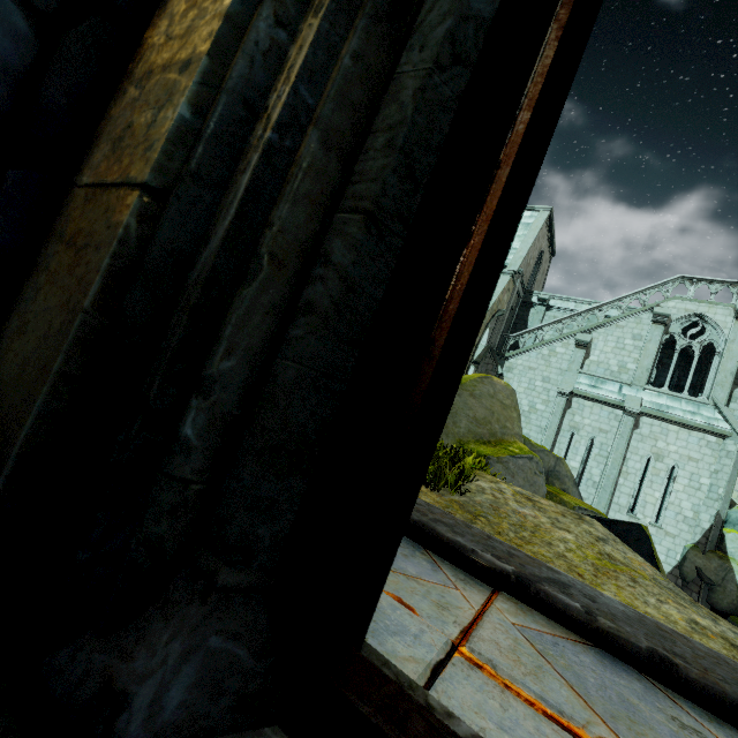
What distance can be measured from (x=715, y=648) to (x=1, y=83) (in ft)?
15.3

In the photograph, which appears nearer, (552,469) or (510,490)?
(510,490)

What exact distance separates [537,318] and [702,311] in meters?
8.47

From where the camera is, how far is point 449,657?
132 centimetres

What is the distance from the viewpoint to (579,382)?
20.4 metres

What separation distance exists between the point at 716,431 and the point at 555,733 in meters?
22.2

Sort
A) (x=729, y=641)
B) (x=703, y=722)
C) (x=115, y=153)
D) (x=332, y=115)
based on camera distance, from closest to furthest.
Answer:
(x=332, y=115) → (x=115, y=153) → (x=703, y=722) → (x=729, y=641)

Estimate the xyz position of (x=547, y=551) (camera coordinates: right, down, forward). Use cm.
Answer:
(173, 178, 358)

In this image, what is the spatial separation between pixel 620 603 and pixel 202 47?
3.24 meters

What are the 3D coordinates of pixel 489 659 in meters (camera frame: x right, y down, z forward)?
(0.44, 1.07, 1.36)

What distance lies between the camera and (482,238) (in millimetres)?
699

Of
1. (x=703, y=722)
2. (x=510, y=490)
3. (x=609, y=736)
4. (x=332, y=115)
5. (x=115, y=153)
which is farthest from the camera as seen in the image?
(x=510, y=490)

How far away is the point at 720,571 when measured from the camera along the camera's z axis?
15.6 metres

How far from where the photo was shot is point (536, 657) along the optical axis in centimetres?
150

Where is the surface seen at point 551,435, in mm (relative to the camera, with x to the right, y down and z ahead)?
(9798, 3554, 19781)

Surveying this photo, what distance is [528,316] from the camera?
2600cm

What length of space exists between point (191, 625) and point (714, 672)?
8.25 feet

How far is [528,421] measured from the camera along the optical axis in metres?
21.9

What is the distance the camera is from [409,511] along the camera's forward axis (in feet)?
2.36

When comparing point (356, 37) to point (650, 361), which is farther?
point (650, 361)

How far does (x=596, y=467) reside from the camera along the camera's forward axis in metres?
18.9

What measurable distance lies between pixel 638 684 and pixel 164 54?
8.90 feet

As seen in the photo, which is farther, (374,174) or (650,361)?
(650,361)
